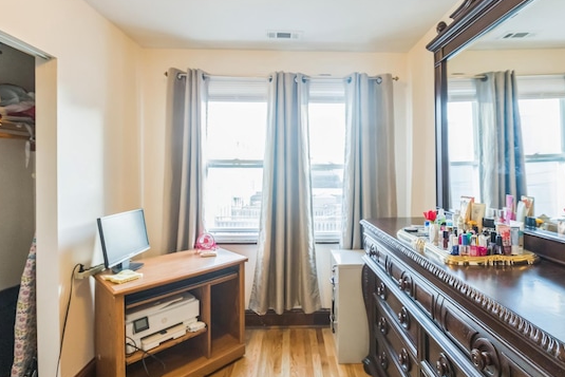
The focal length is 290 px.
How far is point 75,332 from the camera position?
6.07ft

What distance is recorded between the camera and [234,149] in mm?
2608

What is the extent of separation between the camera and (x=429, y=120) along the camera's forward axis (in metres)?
2.07

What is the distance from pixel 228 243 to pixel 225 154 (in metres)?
0.80

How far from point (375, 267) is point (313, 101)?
1.55 meters

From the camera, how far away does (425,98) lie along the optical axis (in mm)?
2108

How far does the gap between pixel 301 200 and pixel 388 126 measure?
3.23 feet

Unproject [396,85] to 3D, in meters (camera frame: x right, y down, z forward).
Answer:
(1.03, -0.93, 2.46)

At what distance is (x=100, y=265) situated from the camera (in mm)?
1900

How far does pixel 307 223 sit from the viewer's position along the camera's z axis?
7.96 ft

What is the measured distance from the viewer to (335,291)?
219 cm

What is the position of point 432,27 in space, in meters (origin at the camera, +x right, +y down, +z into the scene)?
(1.10, -1.18, 1.98)

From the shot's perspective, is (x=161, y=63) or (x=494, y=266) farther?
(x=161, y=63)

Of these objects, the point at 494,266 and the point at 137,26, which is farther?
the point at 137,26

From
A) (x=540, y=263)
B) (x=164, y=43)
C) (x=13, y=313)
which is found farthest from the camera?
(x=164, y=43)

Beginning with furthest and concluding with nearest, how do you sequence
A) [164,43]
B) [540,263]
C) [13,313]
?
[164,43] > [13,313] > [540,263]

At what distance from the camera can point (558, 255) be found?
0.92 metres

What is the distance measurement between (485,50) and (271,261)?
205 centimetres

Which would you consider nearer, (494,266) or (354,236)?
(494,266)

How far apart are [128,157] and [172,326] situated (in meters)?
1.35

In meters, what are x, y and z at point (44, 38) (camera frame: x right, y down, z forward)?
(-1.26, -0.80, 1.56)

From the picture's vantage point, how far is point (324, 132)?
257 cm

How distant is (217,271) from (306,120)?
4.59 feet
